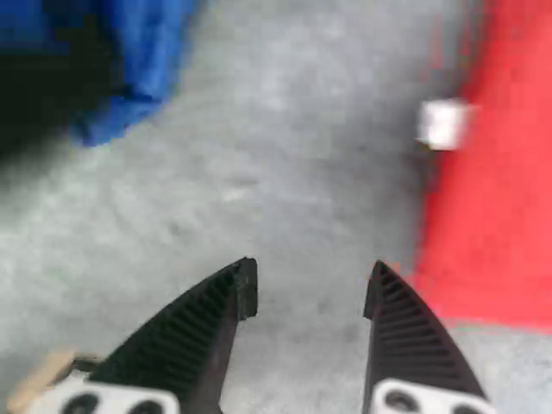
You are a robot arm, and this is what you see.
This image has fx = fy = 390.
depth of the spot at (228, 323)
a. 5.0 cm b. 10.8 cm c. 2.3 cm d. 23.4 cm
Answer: b
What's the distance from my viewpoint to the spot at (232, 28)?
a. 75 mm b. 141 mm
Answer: b
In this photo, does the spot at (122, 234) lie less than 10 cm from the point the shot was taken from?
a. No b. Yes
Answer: a
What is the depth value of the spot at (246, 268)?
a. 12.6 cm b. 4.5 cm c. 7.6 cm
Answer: a
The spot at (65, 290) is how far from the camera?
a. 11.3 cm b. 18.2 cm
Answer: b
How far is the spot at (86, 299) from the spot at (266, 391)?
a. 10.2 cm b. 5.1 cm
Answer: a
